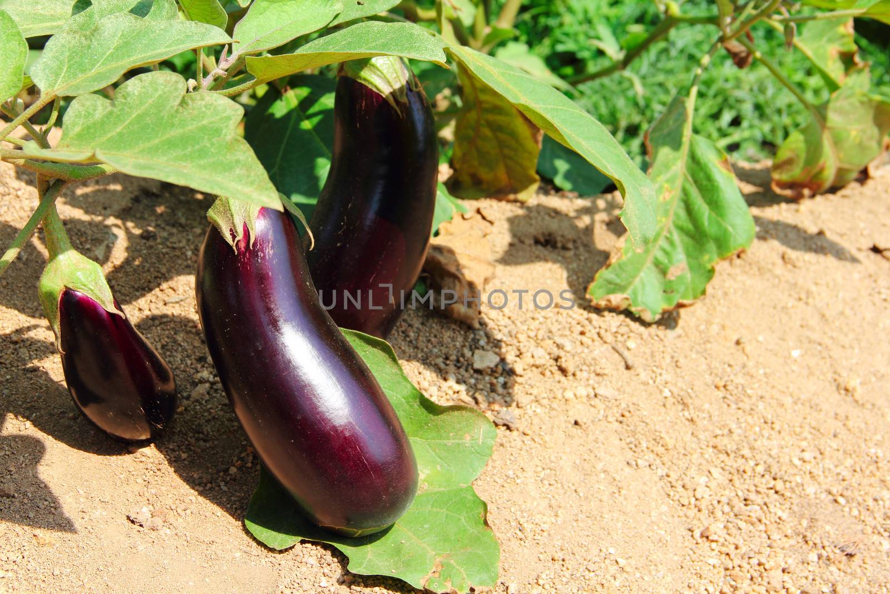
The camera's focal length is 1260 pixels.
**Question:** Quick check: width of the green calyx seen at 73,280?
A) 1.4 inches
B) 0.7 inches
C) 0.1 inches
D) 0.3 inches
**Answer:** A

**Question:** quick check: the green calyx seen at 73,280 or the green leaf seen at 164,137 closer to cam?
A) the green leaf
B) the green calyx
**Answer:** A

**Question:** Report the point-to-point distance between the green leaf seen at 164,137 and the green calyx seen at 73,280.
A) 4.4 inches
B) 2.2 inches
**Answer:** A

